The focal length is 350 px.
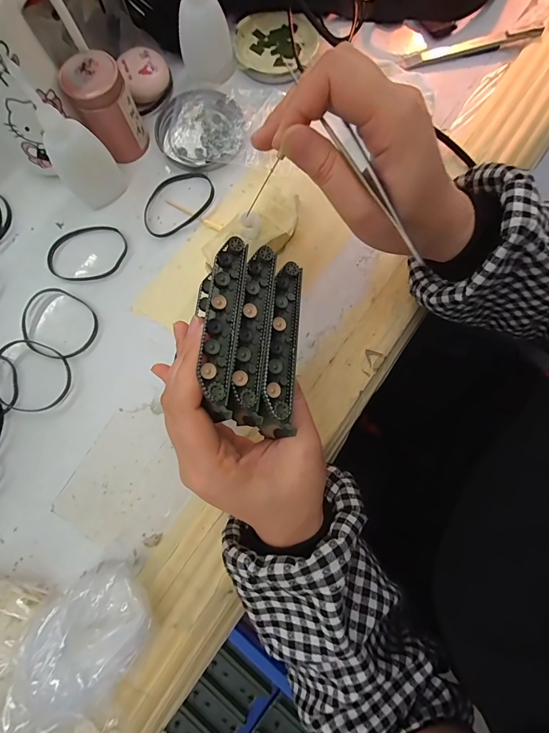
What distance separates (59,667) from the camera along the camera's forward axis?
0.666ft

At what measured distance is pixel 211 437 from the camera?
17.8 cm

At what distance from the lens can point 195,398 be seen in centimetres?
17.5

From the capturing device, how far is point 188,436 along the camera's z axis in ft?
0.57

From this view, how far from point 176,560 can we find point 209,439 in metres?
0.14

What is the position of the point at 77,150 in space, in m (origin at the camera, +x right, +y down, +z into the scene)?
(-0.148, -0.163, 0.267)

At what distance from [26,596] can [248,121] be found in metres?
0.41

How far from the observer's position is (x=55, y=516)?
0.27 metres

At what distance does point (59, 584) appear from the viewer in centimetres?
25.9

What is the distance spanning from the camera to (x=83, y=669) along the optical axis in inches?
8.10

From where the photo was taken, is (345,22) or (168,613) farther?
(345,22)

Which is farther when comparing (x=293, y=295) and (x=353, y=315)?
(x=353, y=315)

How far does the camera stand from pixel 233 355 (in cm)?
18.1

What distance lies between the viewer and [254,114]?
31.1cm

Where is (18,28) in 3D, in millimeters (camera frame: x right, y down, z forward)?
(-173, -228, 239)

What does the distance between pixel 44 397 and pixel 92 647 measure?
17.7 cm

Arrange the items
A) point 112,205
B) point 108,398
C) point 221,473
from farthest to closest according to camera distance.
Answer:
1. point 112,205
2. point 108,398
3. point 221,473

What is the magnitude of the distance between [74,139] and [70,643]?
33.5 centimetres

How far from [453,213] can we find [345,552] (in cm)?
20.6

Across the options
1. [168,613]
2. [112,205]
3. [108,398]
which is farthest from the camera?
[112,205]

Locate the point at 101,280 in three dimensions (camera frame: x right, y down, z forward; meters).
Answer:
(-0.147, -0.073, 0.301)

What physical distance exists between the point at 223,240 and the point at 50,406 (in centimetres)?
18.9
